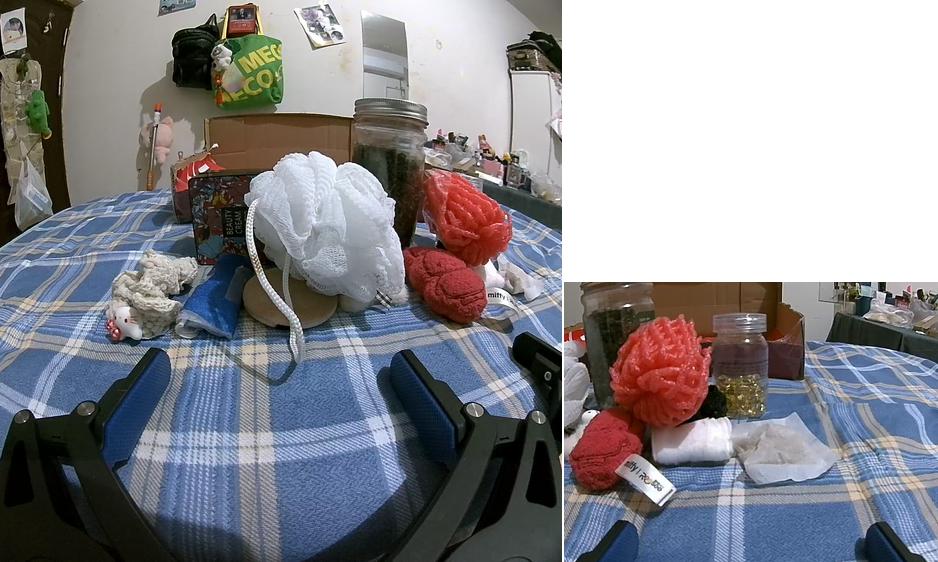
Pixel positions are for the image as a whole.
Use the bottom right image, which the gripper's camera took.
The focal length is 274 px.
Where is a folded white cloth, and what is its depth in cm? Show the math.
Position in the image: (693, 441)
Edges: (651, 444), (731, 438)
Size in pixels = sqrt((731 - 651)^2 + (444 - 438)^2) = 80 px
Actual size: about 4.7 cm
Depth = focal length * actual size / size in pixels = 274 * 4.7 / 80 = 16.1 cm
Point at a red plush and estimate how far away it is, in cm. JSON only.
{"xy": [603, 450], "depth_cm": 12.6}
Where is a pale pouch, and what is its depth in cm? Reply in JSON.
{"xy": [782, 450], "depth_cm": 15.1}
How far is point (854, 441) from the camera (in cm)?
17.5
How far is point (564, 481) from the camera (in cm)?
13.6
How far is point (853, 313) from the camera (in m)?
1.160
